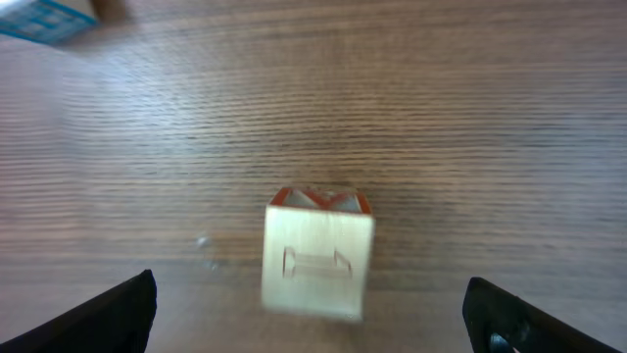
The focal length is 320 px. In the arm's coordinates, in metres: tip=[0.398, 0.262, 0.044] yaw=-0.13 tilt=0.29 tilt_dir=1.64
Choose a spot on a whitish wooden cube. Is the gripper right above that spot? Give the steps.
Whitish wooden cube: pixel (318, 217)
Going straight down, the gripper lands at: (309, 292)
Offset right in the image ≈ 0.003 m
Offset up in the image ≈ 0.026 m
Image right, in the arm's axes = (cos(yaw), sin(yaw)) = (cos(-0.13), sin(-0.13)) = (0.992, -0.130)
Image up, in the arm's axes = (-sin(yaw), cos(yaw)) = (0.130, 0.992)
Move = offset right * image right + offset up * image up = 0.003 * (0.992, -0.130) + 0.026 * (0.130, 0.992) = (0.006, 0.025) m
New position = tip + move = (0.398, 0.262) + (0.006, 0.025) = (0.404, 0.287) m
Distance to move = sqrt(0.006^2 + 0.025^2) = 0.026 m
Lined up (within 0.02 m)? 0.026 >= 0.02, so no
